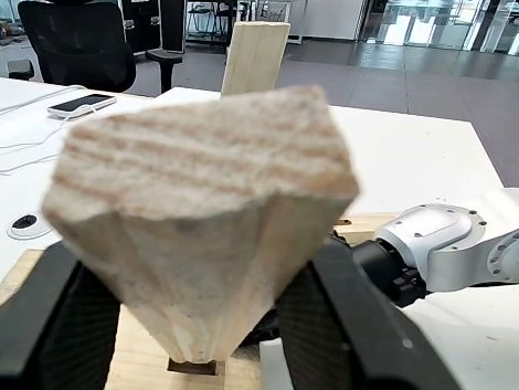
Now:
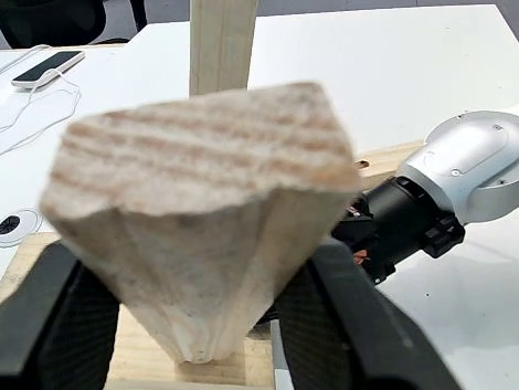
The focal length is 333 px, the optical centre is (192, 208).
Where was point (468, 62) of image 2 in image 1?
[443, 163]
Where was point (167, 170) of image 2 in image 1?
moved
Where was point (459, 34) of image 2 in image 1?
[437, 141]
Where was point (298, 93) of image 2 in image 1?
on the gripper
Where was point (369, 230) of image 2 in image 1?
hidden
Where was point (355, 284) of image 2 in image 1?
on the gripper
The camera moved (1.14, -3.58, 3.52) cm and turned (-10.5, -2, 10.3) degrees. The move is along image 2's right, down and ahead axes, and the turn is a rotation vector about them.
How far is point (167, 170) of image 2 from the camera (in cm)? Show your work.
Match in image 1: it moved, so can't triangulate
Depth by eye ≈ 5.6 cm
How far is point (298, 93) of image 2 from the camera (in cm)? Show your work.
Match in image 1: it moves with the camera, so can't triangulate
Depth by eye ≈ 6.0 cm
